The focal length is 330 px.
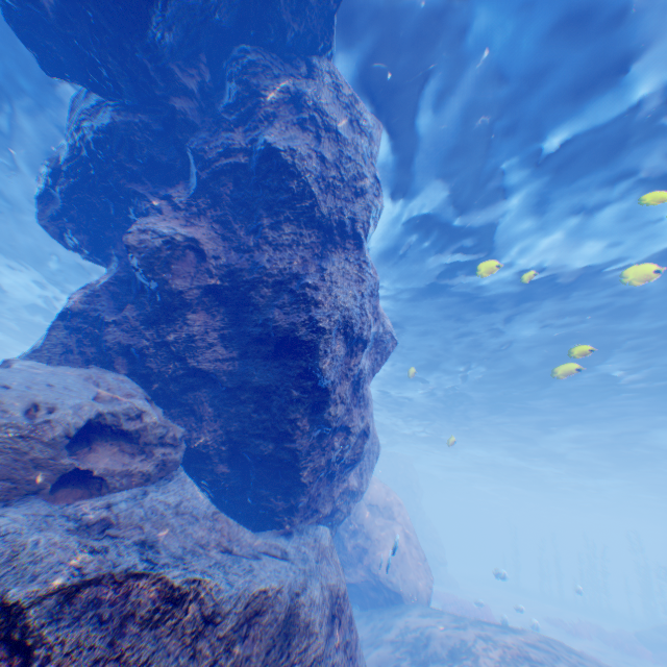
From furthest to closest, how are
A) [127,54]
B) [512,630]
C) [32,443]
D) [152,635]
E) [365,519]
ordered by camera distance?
[365,519] > [512,630] > [127,54] > [32,443] > [152,635]

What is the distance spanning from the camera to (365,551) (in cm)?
1332

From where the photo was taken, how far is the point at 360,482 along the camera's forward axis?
10.6 metres

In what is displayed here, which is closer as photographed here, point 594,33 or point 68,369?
point 68,369

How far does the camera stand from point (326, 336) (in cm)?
596

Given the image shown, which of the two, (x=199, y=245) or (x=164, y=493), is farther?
(x=199, y=245)

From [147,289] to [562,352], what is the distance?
1752cm

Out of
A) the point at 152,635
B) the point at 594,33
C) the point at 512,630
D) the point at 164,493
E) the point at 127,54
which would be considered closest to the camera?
the point at 152,635

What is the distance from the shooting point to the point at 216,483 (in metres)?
6.96

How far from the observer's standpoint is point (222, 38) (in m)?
5.98

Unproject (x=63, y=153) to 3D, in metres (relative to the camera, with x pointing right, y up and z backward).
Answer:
(-5.30, 3.52, -6.54)

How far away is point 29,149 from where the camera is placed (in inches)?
438

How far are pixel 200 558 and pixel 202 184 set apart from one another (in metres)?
6.24

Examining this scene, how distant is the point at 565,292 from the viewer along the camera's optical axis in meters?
12.4

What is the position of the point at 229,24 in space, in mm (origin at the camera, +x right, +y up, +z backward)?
(-1778, 5299, -5719)

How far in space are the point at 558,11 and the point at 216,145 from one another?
22.2ft

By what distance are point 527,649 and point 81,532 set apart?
10.9 metres

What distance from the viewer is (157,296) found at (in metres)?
6.15

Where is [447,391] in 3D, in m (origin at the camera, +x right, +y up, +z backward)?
(7.77, -3.94, -22.70)

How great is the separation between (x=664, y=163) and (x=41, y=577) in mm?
13013

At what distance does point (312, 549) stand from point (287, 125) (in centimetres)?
779

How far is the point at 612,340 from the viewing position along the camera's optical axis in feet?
47.3

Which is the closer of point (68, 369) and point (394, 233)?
point (68, 369)
